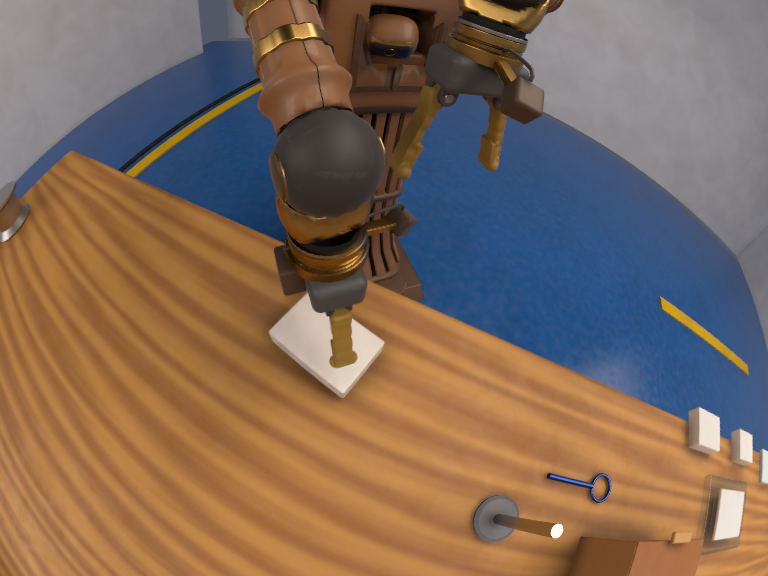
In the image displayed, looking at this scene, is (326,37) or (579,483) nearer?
(326,37)

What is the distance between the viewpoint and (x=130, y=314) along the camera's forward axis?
394mm

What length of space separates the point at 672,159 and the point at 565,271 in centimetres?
327.1

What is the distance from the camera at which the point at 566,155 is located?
2.497 metres

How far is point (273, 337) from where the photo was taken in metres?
0.391

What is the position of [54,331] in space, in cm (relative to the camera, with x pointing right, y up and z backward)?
(-61.2, -8.1, -33.8)

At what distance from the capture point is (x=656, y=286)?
1.735m

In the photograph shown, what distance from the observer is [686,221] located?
2566 mm

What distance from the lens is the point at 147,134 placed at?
6.073 feet

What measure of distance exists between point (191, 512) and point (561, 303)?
1721 millimetres

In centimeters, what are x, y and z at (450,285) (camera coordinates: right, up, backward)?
(31.2, 1.2, -143.6)

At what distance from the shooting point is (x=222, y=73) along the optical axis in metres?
2.593

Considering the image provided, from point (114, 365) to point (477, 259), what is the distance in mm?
1528

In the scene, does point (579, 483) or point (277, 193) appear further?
point (579, 483)

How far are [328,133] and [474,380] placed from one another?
1.280 feet

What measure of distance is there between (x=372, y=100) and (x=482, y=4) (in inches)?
19.47

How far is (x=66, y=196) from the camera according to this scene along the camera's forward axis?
1.651 feet

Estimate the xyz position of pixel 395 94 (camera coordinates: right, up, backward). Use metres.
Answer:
(0.026, 0.437, -0.609)

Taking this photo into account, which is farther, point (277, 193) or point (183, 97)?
point (183, 97)

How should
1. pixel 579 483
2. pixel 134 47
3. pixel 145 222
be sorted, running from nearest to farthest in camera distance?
pixel 579 483 < pixel 145 222 < pixel 134 47

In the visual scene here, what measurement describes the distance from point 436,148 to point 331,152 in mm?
2179

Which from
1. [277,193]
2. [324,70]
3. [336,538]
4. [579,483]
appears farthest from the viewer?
[579,483]

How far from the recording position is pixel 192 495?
0.283m
